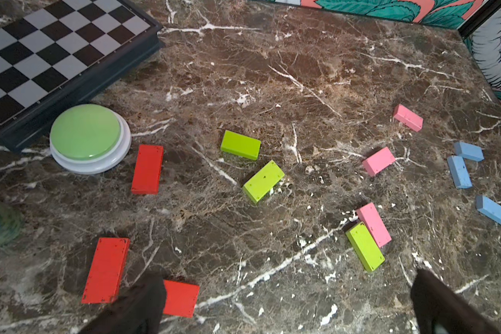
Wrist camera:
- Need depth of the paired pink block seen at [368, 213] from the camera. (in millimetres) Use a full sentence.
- The paired pink block seen at [368, 213] appears at a camera distance of 412 mm.
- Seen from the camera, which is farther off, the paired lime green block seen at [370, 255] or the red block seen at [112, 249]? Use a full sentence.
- Between the paired lime green block seen at [370, 255] and the red block seen at [112, 249], the one lying at greater depth is the paired lime green block.
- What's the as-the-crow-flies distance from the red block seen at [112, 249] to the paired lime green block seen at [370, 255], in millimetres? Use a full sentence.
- The estimated distance from the paired lime green block seen at [370, 255] to the red block seen at [112, 249] is 340 mm.
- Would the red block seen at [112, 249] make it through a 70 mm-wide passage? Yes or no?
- Yes
